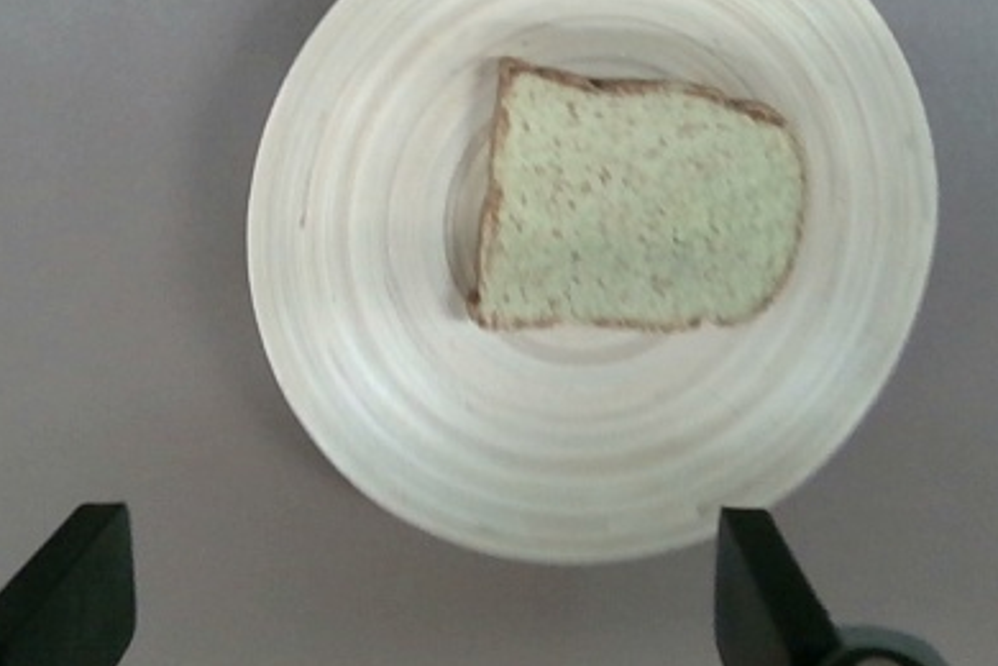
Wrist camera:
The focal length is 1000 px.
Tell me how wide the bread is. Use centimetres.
14.3
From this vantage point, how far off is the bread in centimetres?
43.6
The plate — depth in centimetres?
46.5
